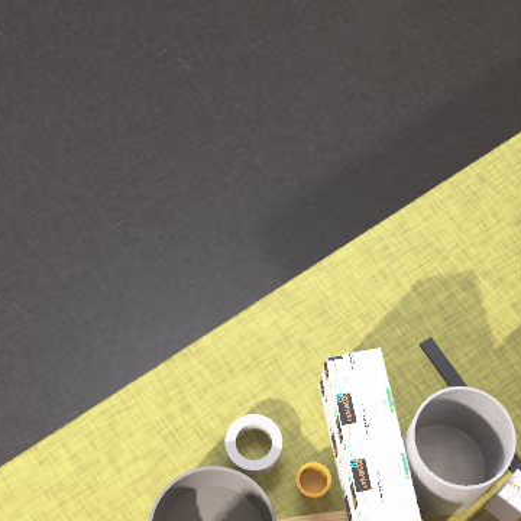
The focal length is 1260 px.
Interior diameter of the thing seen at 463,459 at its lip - 78 mm
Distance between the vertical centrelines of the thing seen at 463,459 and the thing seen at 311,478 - 114 mm
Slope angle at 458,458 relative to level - 0 deg
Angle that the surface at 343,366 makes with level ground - 0 deg
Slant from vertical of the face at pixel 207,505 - 90 deg
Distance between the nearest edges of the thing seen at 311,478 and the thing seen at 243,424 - 21 mm
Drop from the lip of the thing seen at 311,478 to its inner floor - 14 mm
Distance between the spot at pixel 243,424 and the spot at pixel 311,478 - 76 mm
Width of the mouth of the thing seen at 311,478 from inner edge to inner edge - 24 mm
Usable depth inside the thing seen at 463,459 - 115 mm
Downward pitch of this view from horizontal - 69 deg
